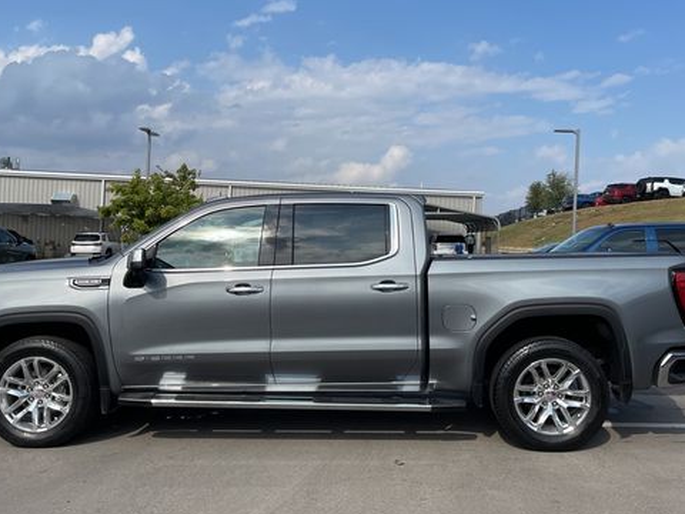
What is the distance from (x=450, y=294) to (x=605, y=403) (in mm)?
1432

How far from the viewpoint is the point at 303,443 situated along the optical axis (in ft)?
19.1

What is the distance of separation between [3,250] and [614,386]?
19900mm

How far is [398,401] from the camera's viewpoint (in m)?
5.54

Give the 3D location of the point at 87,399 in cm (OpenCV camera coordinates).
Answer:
(-192, 107, 567)

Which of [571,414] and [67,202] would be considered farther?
[67,202]

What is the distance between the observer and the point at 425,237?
574cm

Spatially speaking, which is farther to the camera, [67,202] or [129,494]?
[67,202]

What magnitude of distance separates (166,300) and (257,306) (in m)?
0.69

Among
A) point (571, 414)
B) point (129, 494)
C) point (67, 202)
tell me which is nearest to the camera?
point (129, 494)

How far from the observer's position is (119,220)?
29.8 m

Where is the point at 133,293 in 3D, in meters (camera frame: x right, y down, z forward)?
(-1.57, 0.27, 5.63)

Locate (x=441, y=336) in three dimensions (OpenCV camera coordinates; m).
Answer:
(0.73, 0.59, 5.54)

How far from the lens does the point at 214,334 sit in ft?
18.4

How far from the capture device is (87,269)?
18.8 ft

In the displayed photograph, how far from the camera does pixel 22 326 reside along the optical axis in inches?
228

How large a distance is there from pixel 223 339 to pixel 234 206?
1.05 meters

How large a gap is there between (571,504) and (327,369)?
1931 mm

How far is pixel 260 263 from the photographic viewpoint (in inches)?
225

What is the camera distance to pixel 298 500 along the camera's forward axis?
15.3 ft

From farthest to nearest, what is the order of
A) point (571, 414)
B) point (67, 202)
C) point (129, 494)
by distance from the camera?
point (67, 202) → point (571, 414) → point (129, 494)

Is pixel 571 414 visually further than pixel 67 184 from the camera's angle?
No

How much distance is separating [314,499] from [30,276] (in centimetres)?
279
